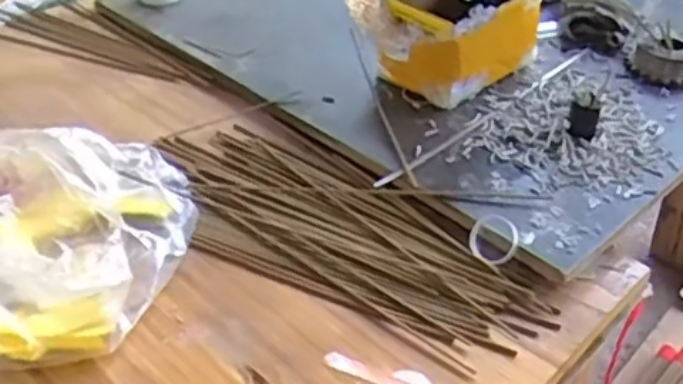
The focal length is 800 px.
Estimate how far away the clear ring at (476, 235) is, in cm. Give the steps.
Opposite edges: (493, 214), (493, 266)
Actual span ≈ 4.1 cm
Apparent span = 266 - 214 = 52 px
Depth = focal length · actual span / apparent span = 800 · 4.1 / 52 = 63.1 cm
